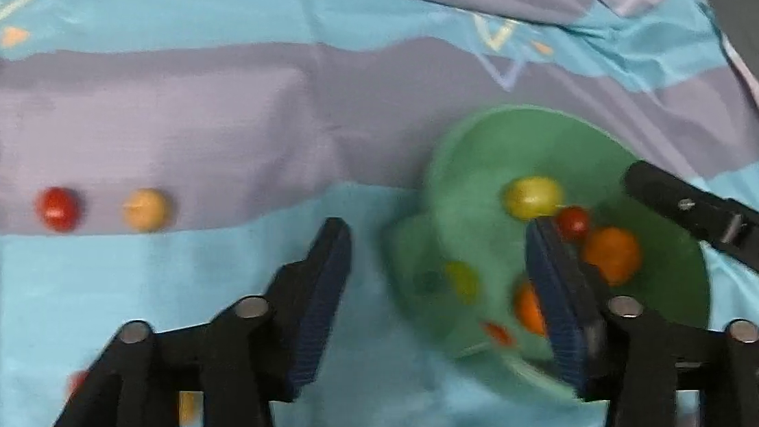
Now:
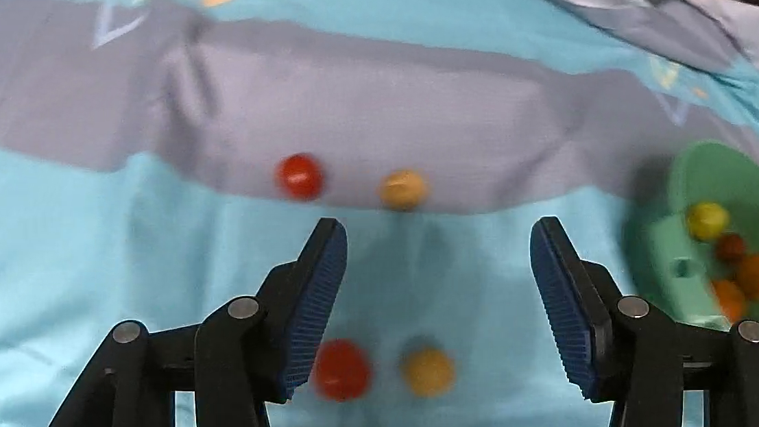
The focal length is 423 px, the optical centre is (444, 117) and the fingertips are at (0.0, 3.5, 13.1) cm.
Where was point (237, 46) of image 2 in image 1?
[14, 86]
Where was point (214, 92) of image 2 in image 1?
out of view
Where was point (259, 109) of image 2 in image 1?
[30, 146]
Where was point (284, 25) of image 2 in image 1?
[61, 54]
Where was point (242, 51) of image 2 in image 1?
[17, 90]
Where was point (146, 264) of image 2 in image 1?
out of view
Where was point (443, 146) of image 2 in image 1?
[192, 157]
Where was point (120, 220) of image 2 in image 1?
out of view
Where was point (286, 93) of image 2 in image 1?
[52, 126]
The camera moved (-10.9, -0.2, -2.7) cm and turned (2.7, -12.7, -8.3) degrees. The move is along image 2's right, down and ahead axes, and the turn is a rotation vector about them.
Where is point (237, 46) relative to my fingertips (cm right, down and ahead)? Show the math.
Same point in image 1: (14, 86)
Lens distortion: too large to triangulate
Depth by eye ≈ 26.8 cm
Right of the camera ≈ -14.4 cm
Down from the camera ≈ -4.9 cm
From the fingertips = (right, down, depth) − fingertips = (-14.4, -4.9, 26.8) − (0.0, 3.5, 13.1) = (-14.4, -8.4, 13.7) cm
Between the fingers? no
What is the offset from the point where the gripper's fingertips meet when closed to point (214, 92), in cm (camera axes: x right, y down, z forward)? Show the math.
Same point in image 1: out of view, so can't triangulate
Depth by eye ≈ 25.0 cm
Right of the camera ≈ -15.2 cm
Down from the camera ≈ -1.7 cm
From the fingertips = (right, down, depth) − fingertips = (-15.2, -1.7, 25.0) − (0.0, 3.5, 13.1) = (-15.2, -5.2, 11.9) cm
Between the fingers? no
